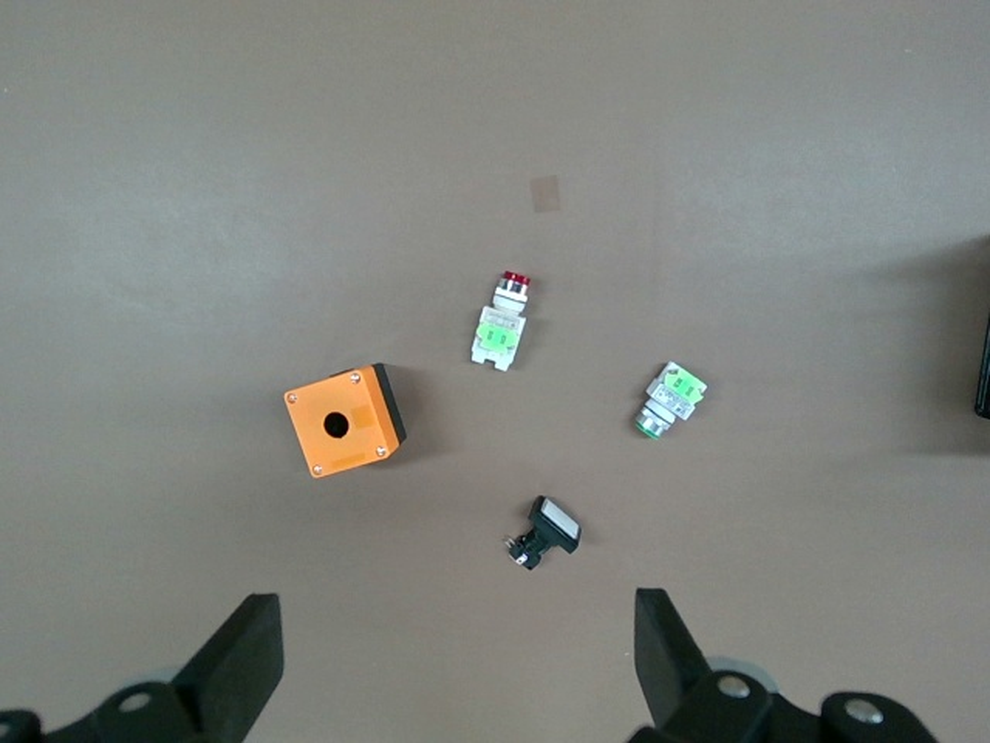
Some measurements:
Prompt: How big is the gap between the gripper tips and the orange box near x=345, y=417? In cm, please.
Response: 34.7 cm.

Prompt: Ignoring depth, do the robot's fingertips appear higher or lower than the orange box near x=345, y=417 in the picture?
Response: Lower.

